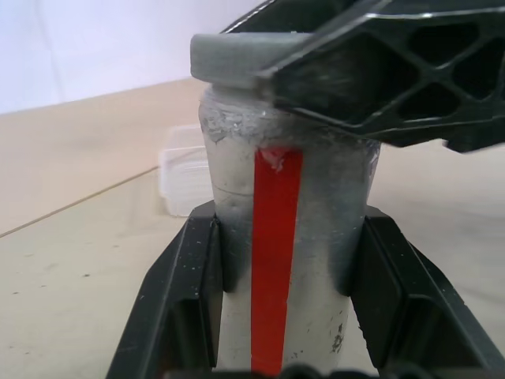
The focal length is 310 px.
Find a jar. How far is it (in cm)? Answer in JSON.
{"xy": [279, 260], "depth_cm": 7.1}
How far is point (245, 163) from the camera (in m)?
0.064
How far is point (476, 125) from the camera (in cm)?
6.1
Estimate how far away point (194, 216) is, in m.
0.081
